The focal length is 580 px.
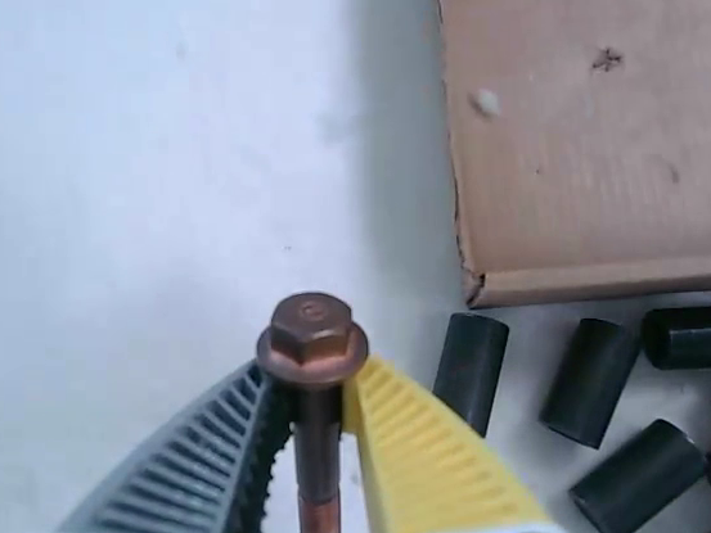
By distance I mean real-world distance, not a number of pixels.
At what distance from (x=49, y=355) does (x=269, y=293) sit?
0.089 m

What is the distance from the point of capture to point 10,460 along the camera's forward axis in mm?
212

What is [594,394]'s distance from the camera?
0.181m

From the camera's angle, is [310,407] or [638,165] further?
[638,165]

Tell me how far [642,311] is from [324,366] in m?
0.138

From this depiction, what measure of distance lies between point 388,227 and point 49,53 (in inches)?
7.08

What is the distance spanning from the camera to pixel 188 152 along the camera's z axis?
240 millimetres

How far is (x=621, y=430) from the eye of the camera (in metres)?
0.192

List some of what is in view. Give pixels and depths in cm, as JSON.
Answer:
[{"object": "brown cardboard box", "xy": [590, 141], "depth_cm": 21.5}]

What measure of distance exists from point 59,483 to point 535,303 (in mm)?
180

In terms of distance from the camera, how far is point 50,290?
229 millimetres

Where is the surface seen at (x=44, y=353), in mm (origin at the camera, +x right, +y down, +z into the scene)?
(-120, 34, 222)

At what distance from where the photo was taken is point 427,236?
0.219m

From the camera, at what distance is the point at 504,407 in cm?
19.8

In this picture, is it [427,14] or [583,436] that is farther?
[427,14]

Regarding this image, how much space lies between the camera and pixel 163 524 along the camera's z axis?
0.266 feet

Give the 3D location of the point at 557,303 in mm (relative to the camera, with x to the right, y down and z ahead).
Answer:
(70, 13, 205)
